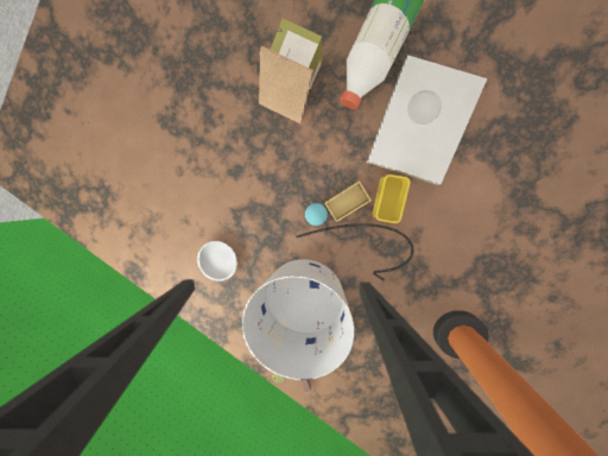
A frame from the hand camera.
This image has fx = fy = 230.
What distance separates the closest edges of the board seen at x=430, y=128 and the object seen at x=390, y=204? 0.9 centimetres
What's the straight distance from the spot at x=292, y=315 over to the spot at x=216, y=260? 19.1 centimetres
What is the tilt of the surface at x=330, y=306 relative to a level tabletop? 0°
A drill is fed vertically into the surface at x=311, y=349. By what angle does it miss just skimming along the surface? 5°
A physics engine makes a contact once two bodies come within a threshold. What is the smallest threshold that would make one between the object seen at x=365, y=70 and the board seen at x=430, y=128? 1.8 centimetres
